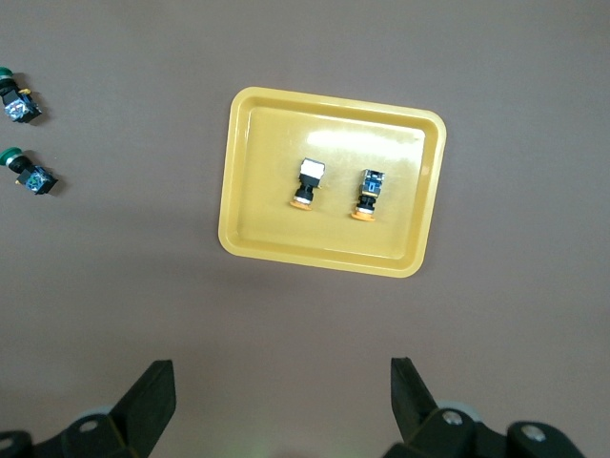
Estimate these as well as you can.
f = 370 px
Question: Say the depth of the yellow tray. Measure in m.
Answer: 0.592

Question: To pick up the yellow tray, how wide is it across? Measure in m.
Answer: 0.331

